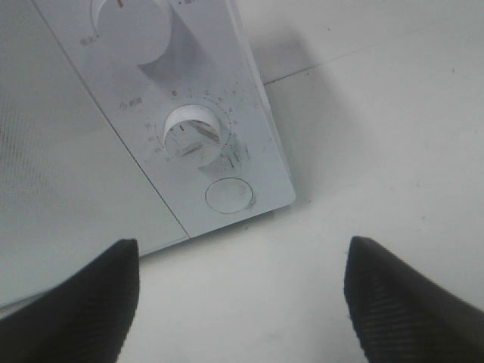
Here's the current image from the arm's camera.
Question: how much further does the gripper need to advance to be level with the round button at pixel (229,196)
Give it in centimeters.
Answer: 15.6 centimeters

